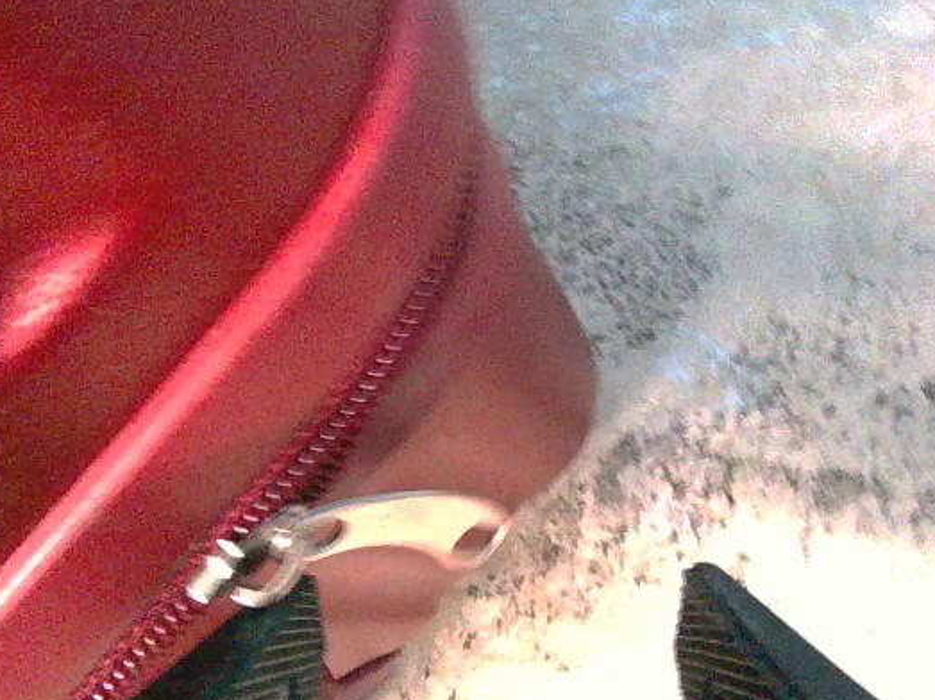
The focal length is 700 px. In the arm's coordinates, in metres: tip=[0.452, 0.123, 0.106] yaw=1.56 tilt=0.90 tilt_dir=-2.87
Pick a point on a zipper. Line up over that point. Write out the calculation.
Zipper: at (301, 475)
Spot straight below the gripper: (629, 615)
Gap right in the picture ≈ -0.017 m
Gap up in the picture ≈ 0.014 m
Picture right, in the arm's axes = (cos(yaw), sin(yaw)) = (cos(1.56), sin(1.56)) = (0.011, 1.000)
Picture up, in the arm's axes = (-sin(yaw), cos(yaw)) = (-1.000, 0.011)
Move = gap right × picture right + gap up × picture up = -0.017 × (0.011, 1.000) + 0.014 × (-1.000, 0.011) = (-0.014, -0.017) m
Goal = tip + move = (0.452, 0.123) + (-0.014, -0.017) = (0.438, 0.106) m
Length of the move = √((-0.014)² + (-0.017)²) = 0.022 m
Lined up to begin with (within 0.02 m)? 0.022 ≥ 0.02, so no
